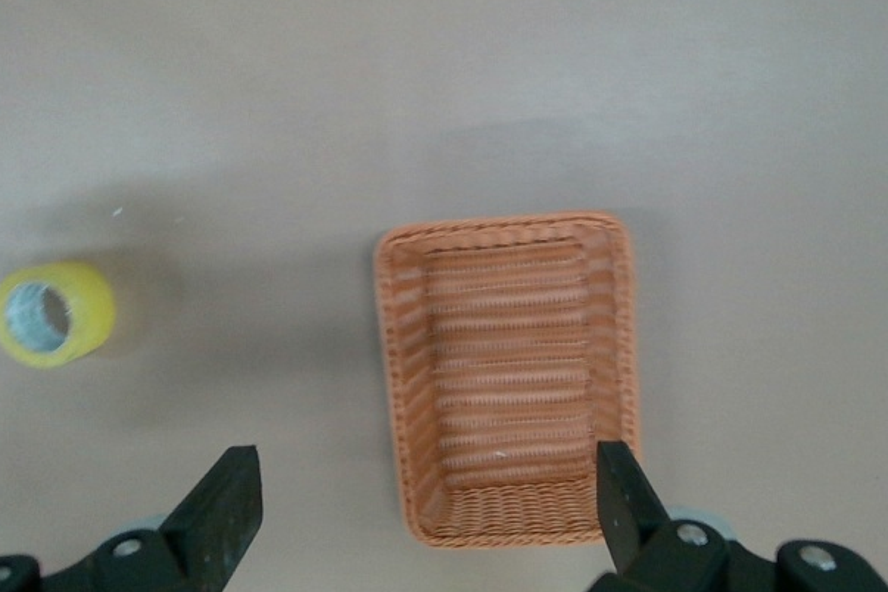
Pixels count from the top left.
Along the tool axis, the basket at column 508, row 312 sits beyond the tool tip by 43.6 centimetres.
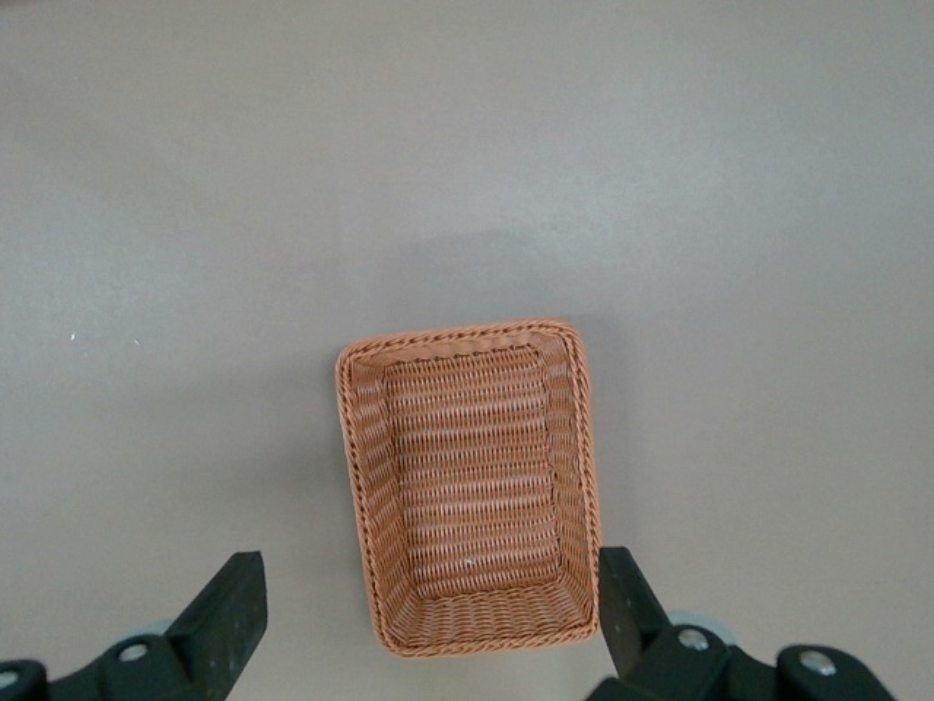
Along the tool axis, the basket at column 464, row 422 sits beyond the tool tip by 43.9 centimetres.
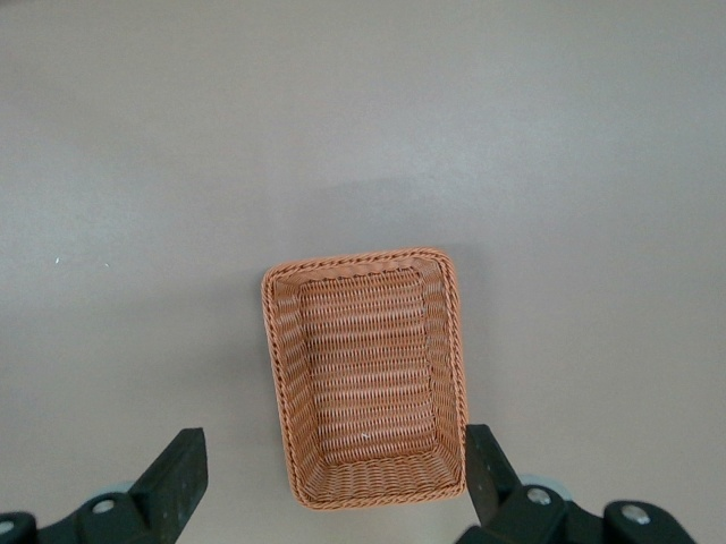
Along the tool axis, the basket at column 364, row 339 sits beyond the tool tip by 44.0 centimetres.
